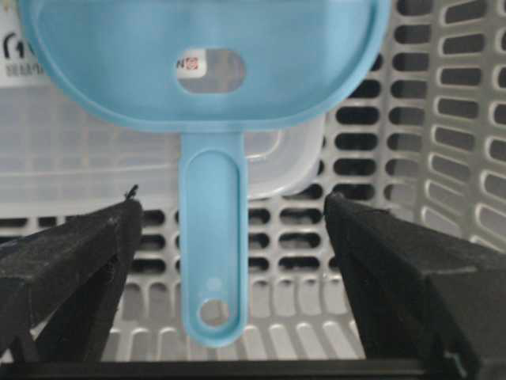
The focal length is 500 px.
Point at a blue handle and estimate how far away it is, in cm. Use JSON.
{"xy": [209, 237], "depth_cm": 19.1}
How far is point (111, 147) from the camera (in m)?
0.19
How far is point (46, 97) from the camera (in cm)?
18.3
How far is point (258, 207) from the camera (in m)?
0.28
